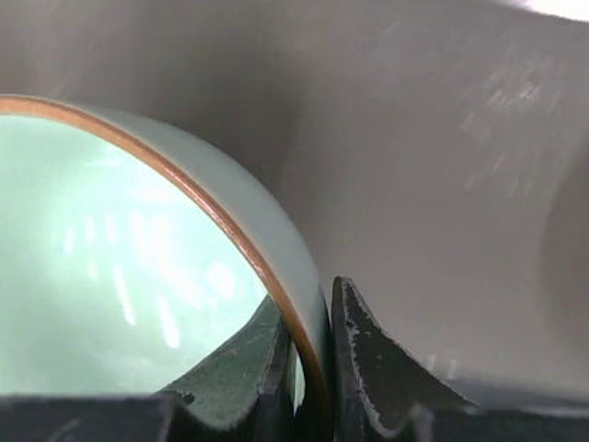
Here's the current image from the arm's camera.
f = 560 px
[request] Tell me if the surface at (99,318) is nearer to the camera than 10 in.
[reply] Yes.
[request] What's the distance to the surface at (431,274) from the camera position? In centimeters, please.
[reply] About 20.0 cm.
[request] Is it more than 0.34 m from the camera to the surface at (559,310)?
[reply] No.
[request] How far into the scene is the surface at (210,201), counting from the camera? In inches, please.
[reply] About 4.0 in.
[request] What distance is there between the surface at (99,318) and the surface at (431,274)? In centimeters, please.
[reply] About 11.2 cm.
